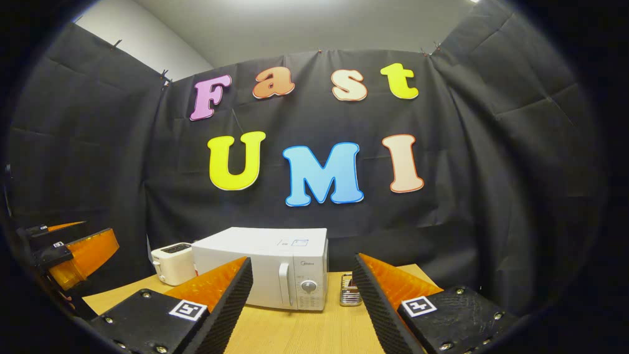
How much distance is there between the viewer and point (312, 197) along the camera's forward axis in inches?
34.48

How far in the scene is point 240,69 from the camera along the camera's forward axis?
3.216 ft

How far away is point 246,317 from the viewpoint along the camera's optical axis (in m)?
0.41

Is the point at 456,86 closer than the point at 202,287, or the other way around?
the point at 202,287

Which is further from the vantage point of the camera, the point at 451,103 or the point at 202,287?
the point at 451,103

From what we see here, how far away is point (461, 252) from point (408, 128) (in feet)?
2.42

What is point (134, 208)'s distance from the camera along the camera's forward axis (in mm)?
787

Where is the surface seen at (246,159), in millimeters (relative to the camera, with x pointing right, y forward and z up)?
(-321, 903, 95)

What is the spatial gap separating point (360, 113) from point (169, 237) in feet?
4.18

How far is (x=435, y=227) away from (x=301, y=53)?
128.1cm

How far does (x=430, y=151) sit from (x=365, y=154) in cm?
33.7

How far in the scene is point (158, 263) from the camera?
1.685ft

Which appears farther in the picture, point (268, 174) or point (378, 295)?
point (268, 174)

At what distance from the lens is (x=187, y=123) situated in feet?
3.12

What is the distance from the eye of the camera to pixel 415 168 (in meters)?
0.85

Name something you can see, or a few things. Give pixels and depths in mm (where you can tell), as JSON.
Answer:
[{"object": "small metal rack", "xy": [349, 291], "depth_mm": 507}, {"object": "white box-shaped microwave oven", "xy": [268, 265], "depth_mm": 477}, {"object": "light wooden table", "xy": [311, 340]}, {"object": "small white toaster", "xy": [172, 262], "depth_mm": 526}]

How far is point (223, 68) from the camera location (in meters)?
0.99

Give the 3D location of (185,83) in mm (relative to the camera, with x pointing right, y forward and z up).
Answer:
(-837, 982, 709)
